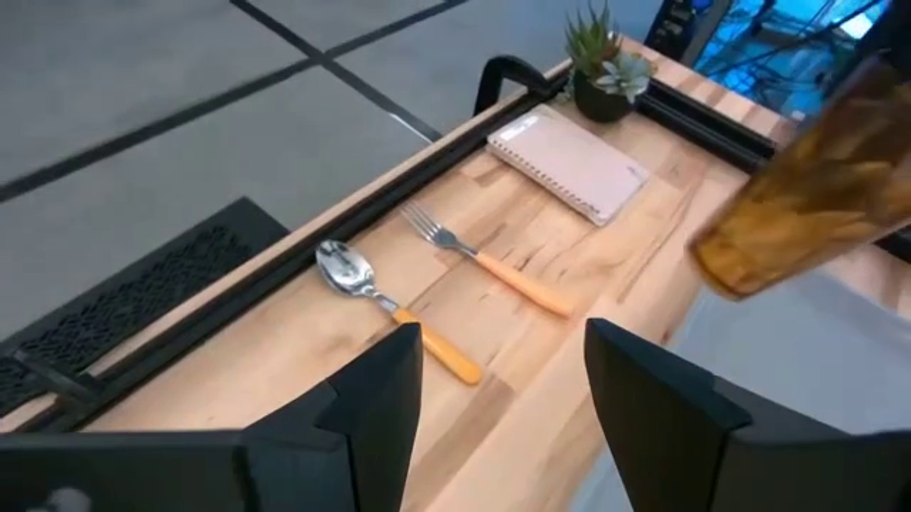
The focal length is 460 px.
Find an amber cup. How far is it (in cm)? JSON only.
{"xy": [823, 201], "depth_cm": 27.4}
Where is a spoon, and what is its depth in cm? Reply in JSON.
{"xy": [346, 269], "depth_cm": 43.8}
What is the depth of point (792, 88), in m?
2.302
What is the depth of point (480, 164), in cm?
57.8
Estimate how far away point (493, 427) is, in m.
0.386
